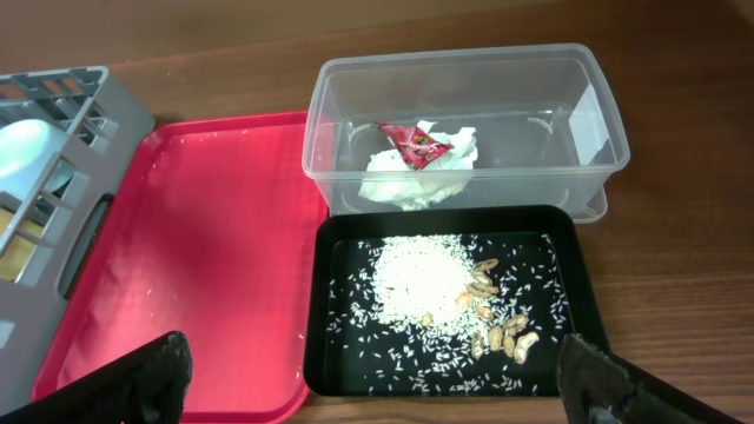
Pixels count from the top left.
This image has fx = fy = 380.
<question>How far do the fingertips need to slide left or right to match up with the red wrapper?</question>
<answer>right by 5.0 cm</answer>
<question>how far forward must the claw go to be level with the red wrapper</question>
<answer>37.3 cm</answer>
